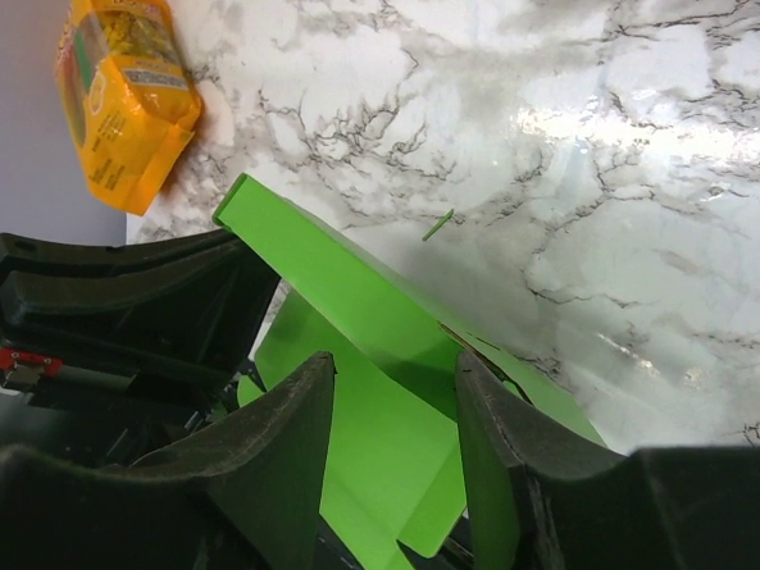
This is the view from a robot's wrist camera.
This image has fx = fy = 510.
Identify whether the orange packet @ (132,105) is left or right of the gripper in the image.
left

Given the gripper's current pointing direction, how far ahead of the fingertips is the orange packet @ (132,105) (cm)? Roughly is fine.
about 30 cm

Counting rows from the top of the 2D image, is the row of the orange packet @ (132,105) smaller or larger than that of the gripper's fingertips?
smaller

